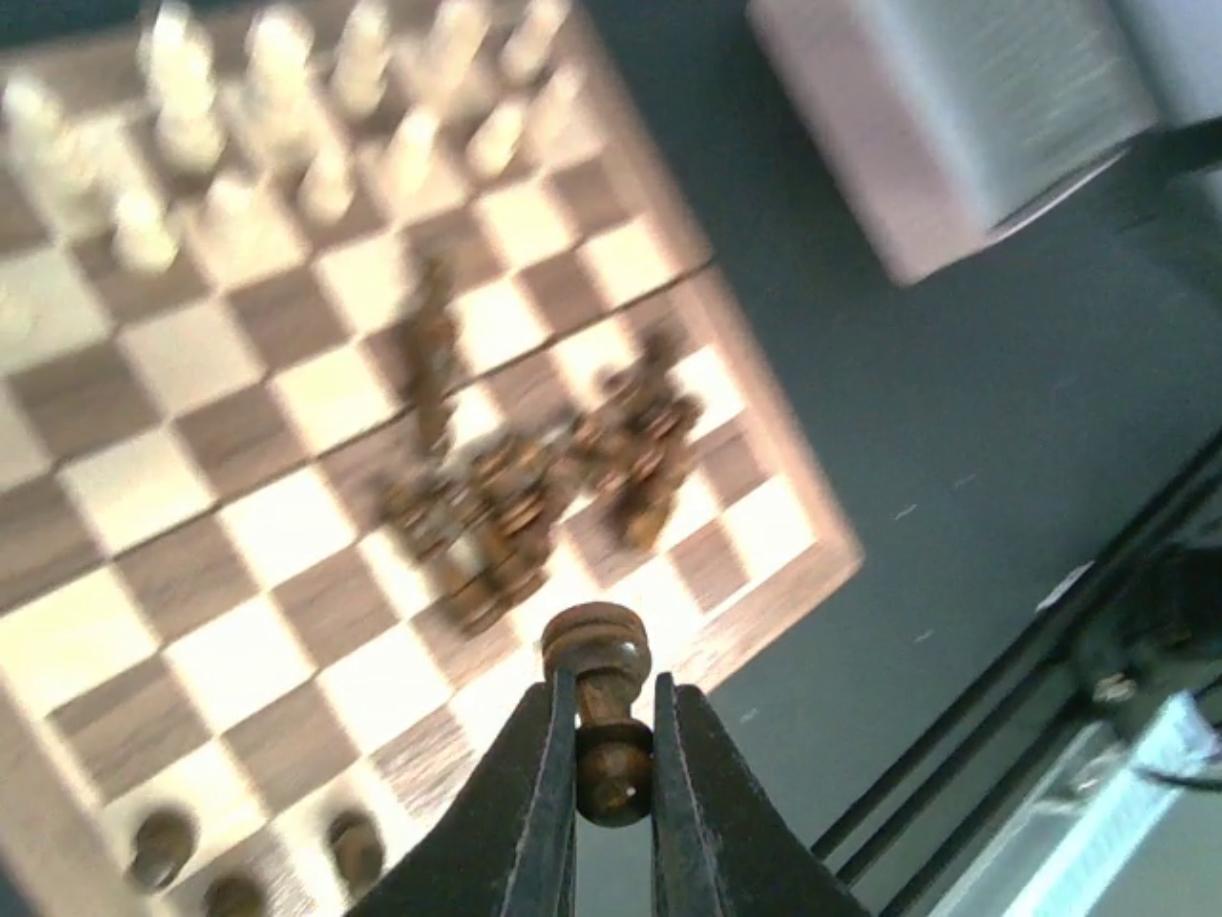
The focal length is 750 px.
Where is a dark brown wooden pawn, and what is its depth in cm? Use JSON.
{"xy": [358, 851], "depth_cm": 20.7}
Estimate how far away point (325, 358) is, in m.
0.241
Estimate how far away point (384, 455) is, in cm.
24.4
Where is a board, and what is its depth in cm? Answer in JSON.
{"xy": [226, 648], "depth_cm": 21.8}
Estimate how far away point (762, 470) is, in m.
0.308
